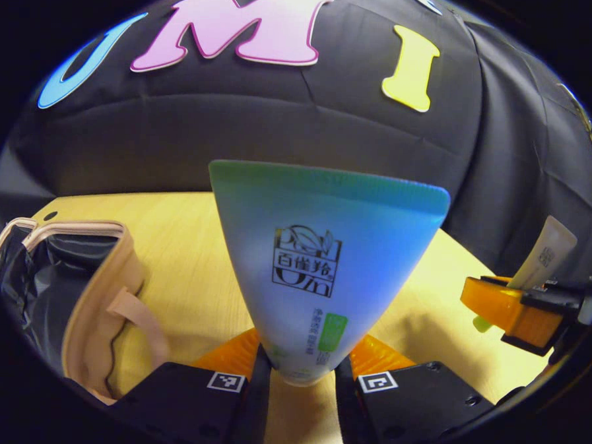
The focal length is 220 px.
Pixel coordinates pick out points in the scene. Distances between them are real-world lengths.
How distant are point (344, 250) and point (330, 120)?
0.396m

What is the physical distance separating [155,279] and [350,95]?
462mm

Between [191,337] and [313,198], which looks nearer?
[313,198]

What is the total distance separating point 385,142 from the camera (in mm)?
403

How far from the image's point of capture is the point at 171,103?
282 mm

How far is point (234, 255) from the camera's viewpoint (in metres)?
0.058

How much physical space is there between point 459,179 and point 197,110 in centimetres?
71.2

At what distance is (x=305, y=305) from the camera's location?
0.181ft

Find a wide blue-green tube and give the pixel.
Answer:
(321, 264)

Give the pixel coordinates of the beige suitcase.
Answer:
[93, 296]

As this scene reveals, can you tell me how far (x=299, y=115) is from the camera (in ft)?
1.146

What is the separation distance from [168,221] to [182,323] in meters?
0.220

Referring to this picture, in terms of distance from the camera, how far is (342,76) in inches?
11.87

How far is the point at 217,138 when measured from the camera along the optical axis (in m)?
0.351

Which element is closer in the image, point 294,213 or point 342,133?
point 294,213

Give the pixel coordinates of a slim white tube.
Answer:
(544, 260)

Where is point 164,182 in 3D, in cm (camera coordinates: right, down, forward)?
(-28.6, -9.9, 38.9)

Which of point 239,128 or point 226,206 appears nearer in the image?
point 226,206

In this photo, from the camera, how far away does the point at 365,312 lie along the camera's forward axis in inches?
2.13

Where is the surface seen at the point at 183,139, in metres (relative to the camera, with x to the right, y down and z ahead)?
(-0.216, -0.180, 0.335)
